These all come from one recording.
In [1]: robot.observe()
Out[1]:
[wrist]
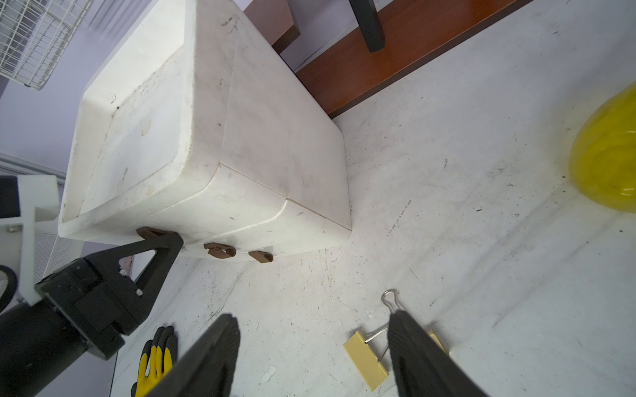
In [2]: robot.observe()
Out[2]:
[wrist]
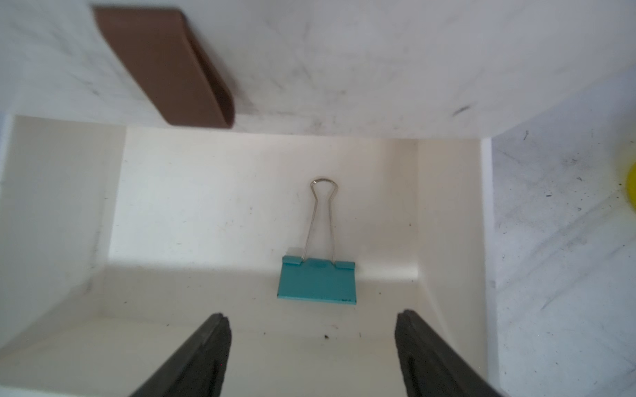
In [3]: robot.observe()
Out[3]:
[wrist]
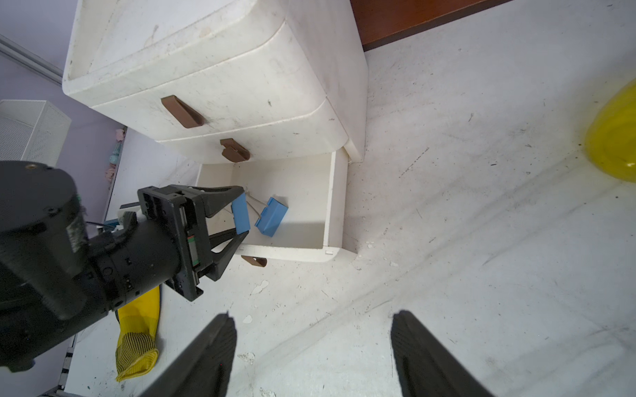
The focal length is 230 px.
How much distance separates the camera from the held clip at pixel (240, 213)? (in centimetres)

29.4 cm.

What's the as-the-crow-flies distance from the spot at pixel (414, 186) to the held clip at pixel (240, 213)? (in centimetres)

23.1 cm.

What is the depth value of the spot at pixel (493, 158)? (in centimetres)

29.0 cm.

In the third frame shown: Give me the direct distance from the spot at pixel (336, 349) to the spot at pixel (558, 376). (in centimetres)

21.2 cm.

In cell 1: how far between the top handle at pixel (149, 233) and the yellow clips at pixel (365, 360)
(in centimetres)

27.1 cm.

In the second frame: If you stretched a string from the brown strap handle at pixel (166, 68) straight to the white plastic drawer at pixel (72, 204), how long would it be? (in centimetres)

14.5 cm.

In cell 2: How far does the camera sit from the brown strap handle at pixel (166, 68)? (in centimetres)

5.9 cm.

